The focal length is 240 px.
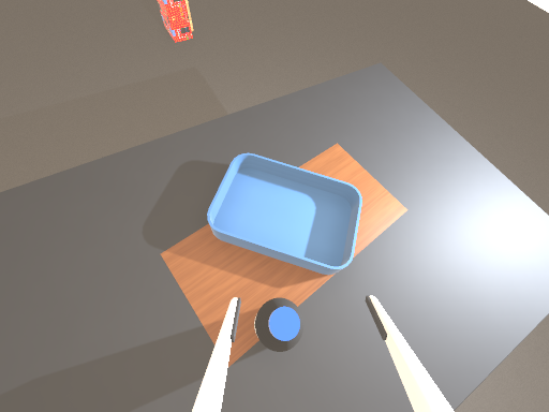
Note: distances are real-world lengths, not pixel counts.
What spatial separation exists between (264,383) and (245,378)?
2.8cm

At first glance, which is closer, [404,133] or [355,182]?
[355,182]

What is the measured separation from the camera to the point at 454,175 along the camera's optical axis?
1.751 feet

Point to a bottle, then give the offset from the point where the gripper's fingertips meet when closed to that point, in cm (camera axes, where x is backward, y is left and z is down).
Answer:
(279, 324), offset (-9.1, 1.2, 5.9)

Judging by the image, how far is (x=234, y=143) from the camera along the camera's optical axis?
1.708 ft

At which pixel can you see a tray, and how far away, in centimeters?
(286, 214), 45.4 centimeters

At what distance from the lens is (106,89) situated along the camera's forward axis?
1.764 m

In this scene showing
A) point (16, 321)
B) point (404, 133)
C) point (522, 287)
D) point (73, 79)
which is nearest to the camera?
point (16, 321)

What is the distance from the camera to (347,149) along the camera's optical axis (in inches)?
21.25

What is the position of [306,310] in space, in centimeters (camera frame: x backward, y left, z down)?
(-38.6, -5.0, 16.6)

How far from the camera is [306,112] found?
58.0 centimetres

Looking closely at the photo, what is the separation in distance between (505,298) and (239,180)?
0.517 m

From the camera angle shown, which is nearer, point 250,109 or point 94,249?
point 94,249

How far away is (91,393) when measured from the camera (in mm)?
319

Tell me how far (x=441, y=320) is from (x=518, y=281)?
179 mm

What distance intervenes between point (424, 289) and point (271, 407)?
30.4 centimetres

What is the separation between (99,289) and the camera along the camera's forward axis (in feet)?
1.228

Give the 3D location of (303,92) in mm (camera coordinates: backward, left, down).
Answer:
(-609, -74, -283)

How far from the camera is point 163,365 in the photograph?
1.113 ft
